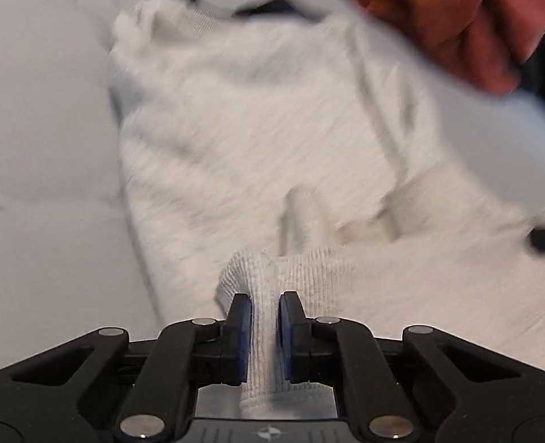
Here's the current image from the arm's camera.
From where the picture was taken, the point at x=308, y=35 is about 14.4 inches away.
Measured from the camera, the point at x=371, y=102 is 14.2 inches away.
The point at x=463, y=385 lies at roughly 2.7 inches from the camera.
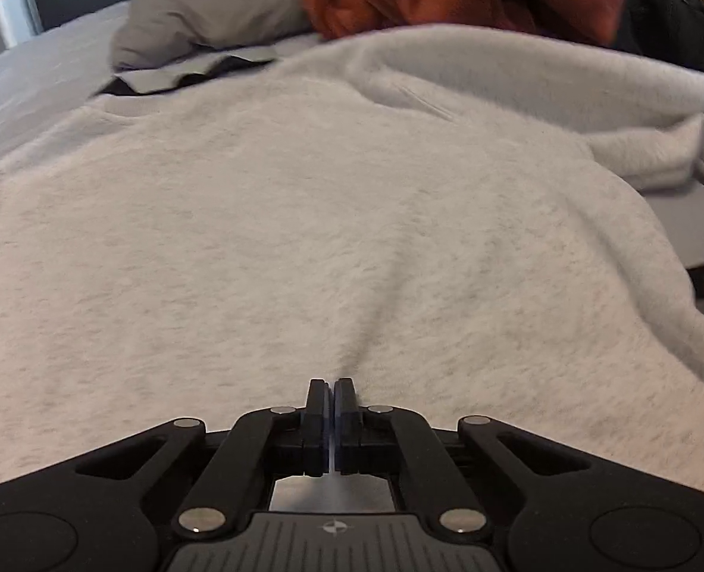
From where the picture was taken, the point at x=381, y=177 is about 10.7 inches away.
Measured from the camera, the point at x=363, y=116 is 12.9 inches away.
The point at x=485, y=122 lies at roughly 12.1 inches from the camera.
